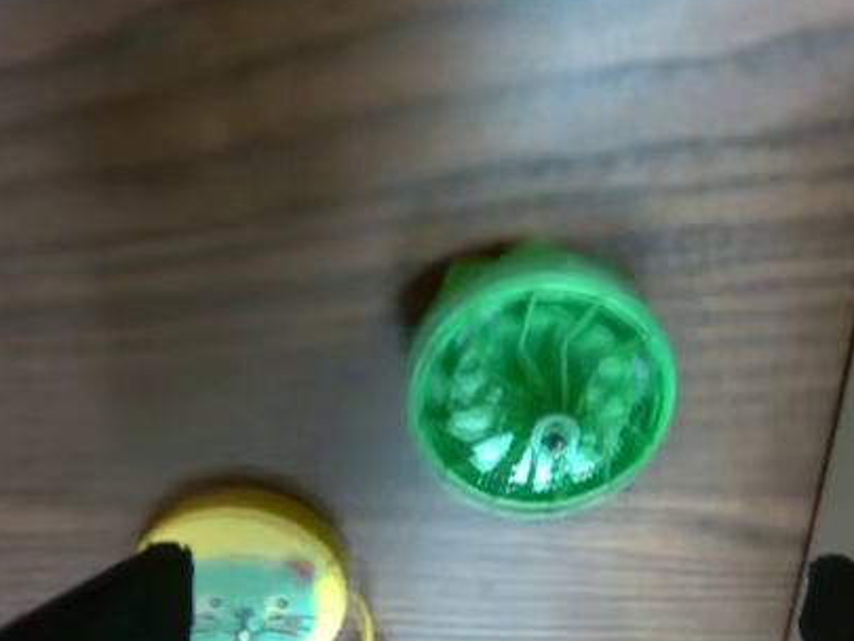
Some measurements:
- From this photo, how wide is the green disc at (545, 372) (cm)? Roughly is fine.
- 5 centimeters
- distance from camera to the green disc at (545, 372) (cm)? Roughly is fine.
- 13 centimeters
